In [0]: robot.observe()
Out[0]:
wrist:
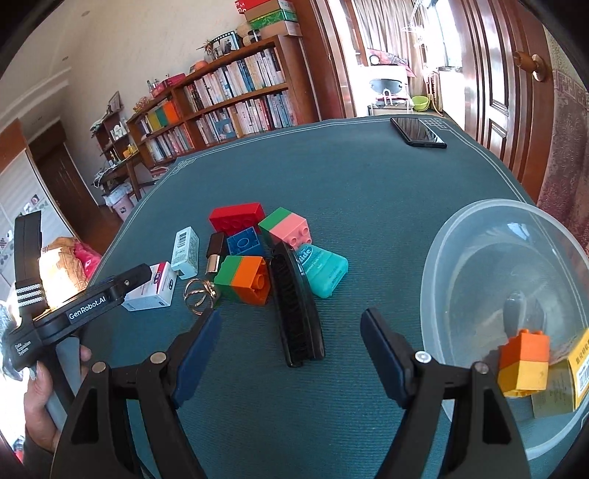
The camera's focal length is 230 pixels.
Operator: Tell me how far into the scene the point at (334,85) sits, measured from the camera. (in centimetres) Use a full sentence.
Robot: The distance between the lens and the point at (334,85) is 93.3 centimeters.
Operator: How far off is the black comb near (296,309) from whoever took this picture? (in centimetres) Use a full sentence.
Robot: Looking through the camera, the black comb near (296,309) is about 15.7 centimeters away.
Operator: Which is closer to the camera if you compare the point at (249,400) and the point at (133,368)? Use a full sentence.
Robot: Of the point at (249,400) and the point at (133,368), the lower depth value goes to the point at (133,368).
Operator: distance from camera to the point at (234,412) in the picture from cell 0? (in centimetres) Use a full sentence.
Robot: The camera is separated from the point at (234,412) in the picture from cell 0 by 13.3 centimeters.
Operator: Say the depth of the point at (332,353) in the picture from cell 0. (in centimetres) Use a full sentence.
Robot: From where the picture was taken, the point at (332,353) in the picture from cell 0 is about 14.8 centimeters away.
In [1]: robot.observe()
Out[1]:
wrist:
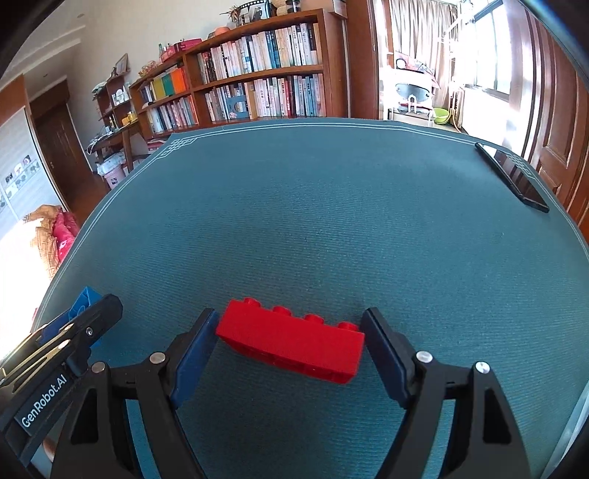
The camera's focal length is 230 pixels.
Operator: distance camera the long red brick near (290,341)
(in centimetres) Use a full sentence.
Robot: The distance from the camera to the long red brick near (290,341) is 8.5 centimeters.
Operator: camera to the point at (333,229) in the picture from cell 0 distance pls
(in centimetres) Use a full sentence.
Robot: The range from the camera to the point at (333,229) in the picture from cell 0 is 22.8 centimeters.
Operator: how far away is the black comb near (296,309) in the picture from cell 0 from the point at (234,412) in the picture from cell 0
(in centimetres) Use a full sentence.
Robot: The distance separating the point at (234,412) in the picture from cell 0 and the black comb near (296,309) in the picture from cell 0 is roughly 9.3 centimeters.
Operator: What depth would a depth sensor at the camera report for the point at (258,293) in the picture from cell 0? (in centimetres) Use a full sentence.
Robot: The point at (258,293) in the picture from cell 0 appears at a camera distance of 18.6 centimeters.
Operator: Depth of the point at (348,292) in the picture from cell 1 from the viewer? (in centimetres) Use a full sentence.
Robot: Seen from the camera, the point at (348,292) in the picture from cell 1 lies at a depth of 13.0 centimeters.
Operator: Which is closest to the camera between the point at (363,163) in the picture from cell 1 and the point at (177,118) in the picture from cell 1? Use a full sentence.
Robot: Of the point at (363,163) in the picture from cell 1 and the point at (177,118) in the picture from cell 1, the one in front from the camera's view is the point at (363,163) in the picture from cell 1.
